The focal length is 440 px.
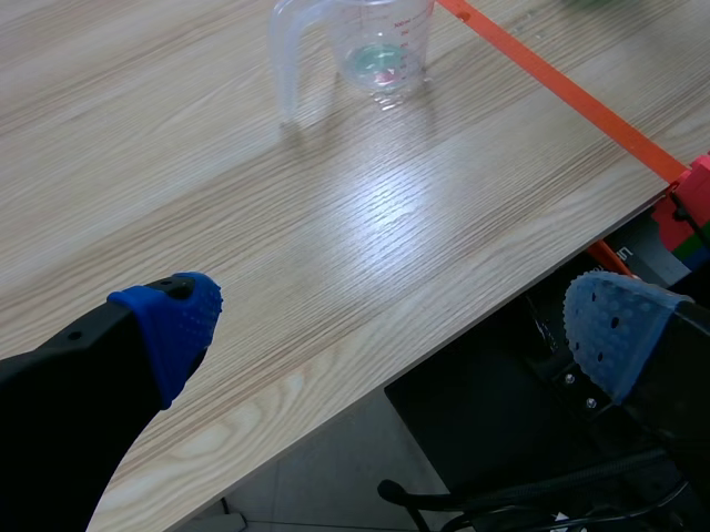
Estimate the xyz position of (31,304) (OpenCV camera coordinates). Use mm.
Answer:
(-227, 21, 300)

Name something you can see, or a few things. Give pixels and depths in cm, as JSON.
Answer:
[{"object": "table", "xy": [279, 200], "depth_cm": 32.0}]

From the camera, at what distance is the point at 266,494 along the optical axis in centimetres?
85.8

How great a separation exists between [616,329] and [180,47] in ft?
1.459

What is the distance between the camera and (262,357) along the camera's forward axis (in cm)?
27.1

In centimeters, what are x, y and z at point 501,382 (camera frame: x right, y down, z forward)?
(15.4, 11.7, 46.8)

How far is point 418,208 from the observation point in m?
0.306

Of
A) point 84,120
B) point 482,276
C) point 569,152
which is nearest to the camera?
point 482,276

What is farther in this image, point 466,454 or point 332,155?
point 466,454

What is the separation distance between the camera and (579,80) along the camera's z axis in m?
0.344

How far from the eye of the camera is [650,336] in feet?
0.273

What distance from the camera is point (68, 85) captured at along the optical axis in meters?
0.395

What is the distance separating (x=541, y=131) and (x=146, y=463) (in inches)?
13.67

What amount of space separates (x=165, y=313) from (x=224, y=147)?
0.937ft

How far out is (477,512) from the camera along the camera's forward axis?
16.36 inches

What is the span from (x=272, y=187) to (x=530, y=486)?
0.351 meters

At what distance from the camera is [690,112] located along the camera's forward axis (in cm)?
32.1
